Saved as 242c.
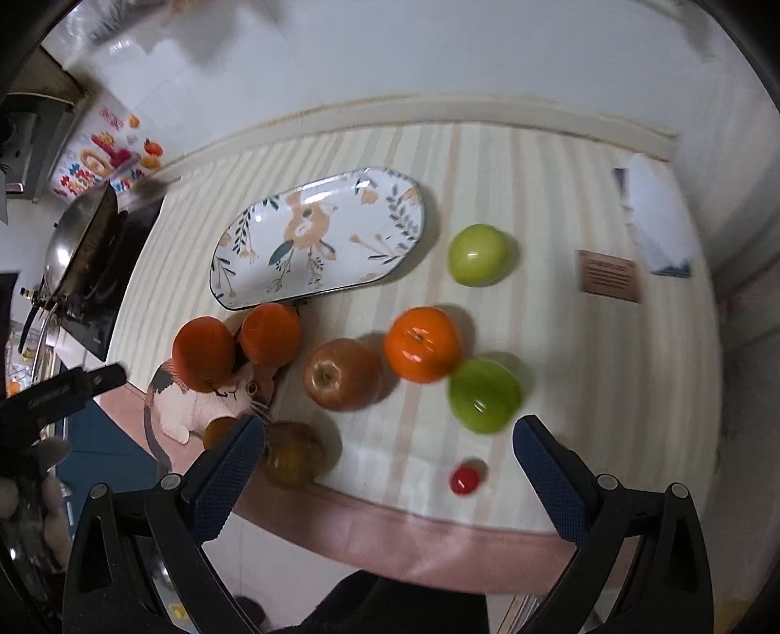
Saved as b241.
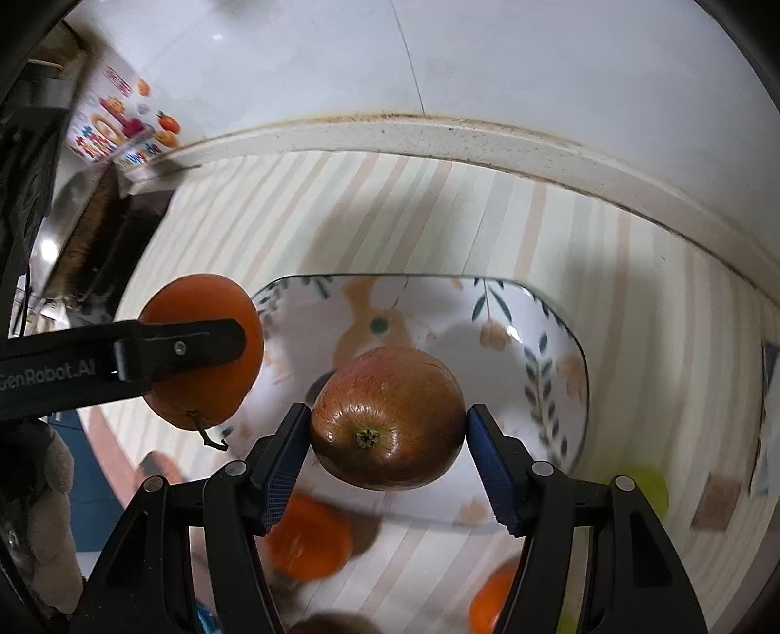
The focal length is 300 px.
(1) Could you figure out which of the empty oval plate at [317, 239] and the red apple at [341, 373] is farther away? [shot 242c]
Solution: The empty oval plate
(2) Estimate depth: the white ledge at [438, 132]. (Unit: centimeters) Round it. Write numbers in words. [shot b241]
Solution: Twenty-three centimetres
